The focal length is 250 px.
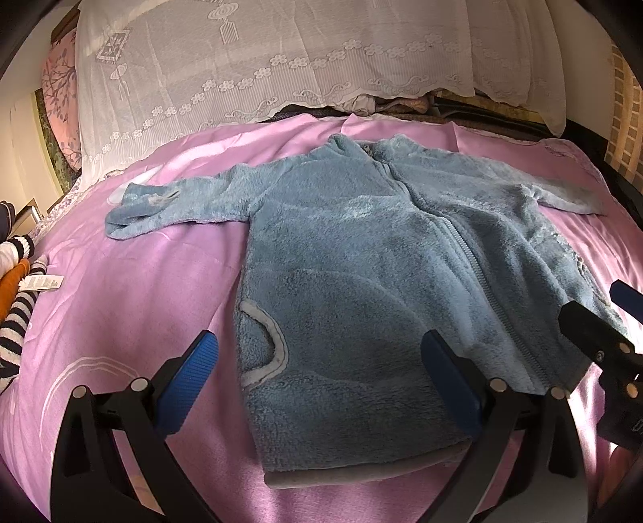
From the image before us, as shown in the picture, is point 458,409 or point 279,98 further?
point 279,98

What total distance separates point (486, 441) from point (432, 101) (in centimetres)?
80.5

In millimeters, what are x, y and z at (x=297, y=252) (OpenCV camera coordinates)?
(-17, -11, 198)

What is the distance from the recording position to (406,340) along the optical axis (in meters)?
0.126

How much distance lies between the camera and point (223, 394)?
0.129 metres

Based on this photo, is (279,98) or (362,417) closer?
(362,417)

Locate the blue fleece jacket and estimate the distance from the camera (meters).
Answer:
[362, 250], 0.191 meters

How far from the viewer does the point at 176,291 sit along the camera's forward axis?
7.47 inches

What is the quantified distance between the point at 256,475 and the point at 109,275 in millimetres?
251

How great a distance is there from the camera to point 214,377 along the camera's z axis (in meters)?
0.138

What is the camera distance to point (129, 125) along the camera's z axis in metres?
0.603

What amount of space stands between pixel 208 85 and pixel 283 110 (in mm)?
268

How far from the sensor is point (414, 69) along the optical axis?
487 mm

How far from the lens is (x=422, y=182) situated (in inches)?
11.06

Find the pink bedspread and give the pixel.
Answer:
(121, 306)

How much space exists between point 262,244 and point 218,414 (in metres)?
0.141

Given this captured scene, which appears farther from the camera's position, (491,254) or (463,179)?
(463,179)

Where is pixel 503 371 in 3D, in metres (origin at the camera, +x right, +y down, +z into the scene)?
(0.103, 0.059, 0.101)

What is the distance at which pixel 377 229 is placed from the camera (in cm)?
20.8

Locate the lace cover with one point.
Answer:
[249, 64]
